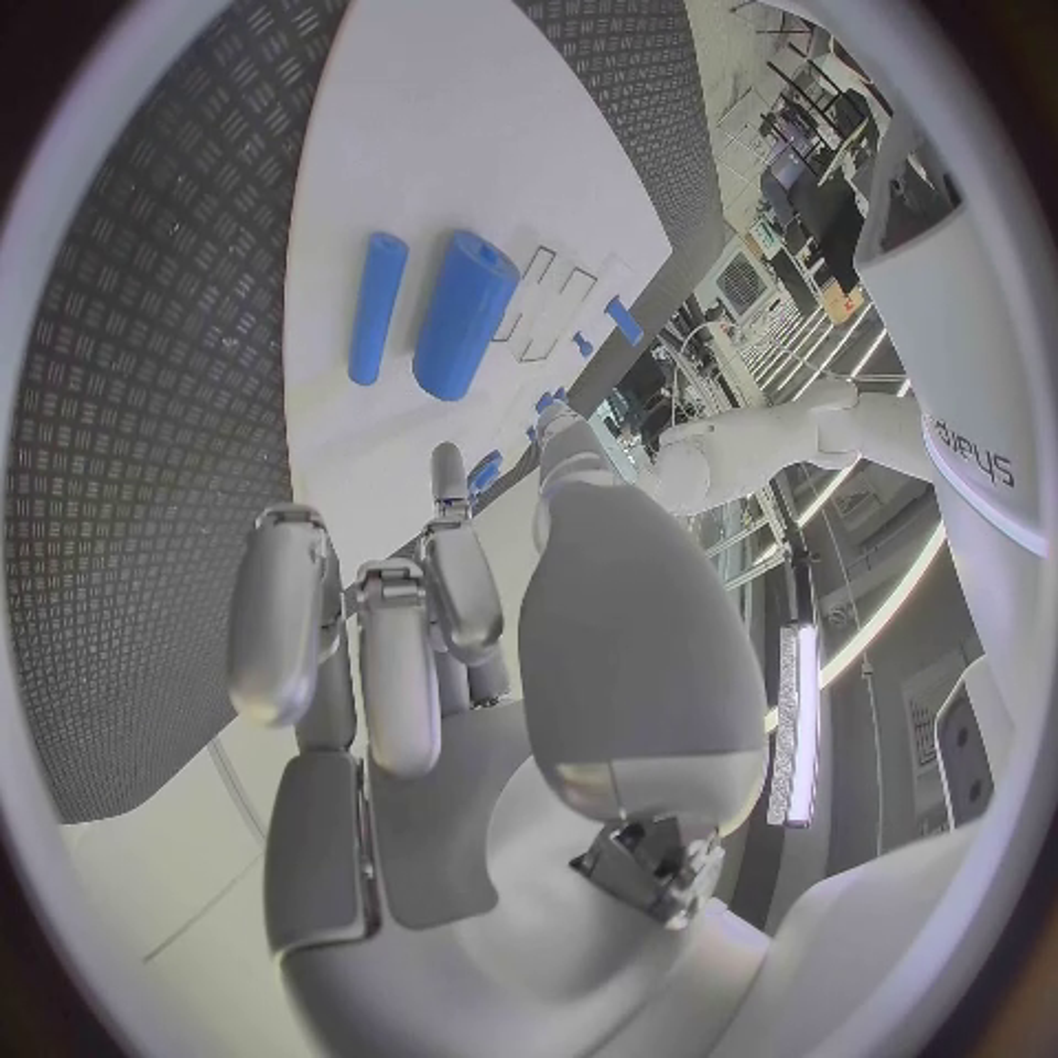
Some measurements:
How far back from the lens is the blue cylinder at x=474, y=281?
approx. 4.1 in
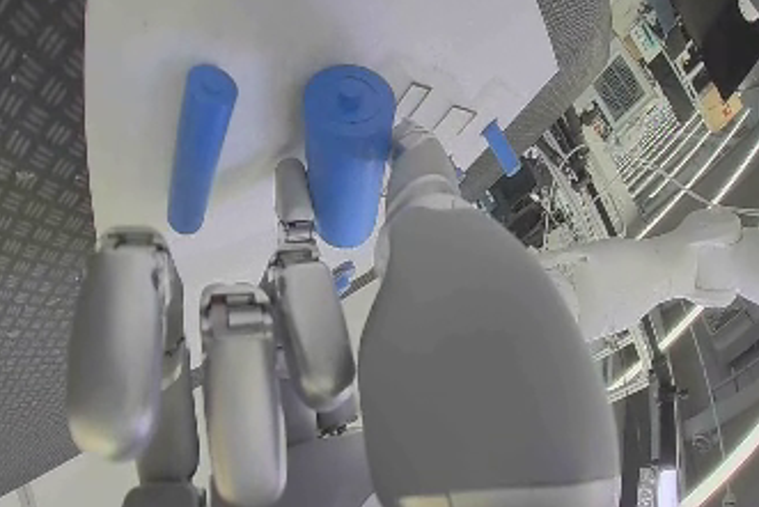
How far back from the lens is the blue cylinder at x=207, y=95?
approx. 2.8 in
